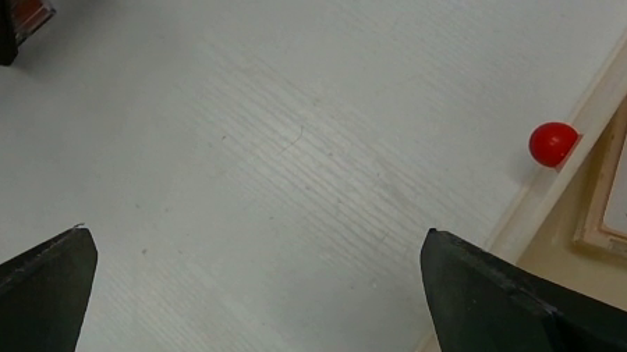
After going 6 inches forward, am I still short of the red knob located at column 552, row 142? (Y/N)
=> N
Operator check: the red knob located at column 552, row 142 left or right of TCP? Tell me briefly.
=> right
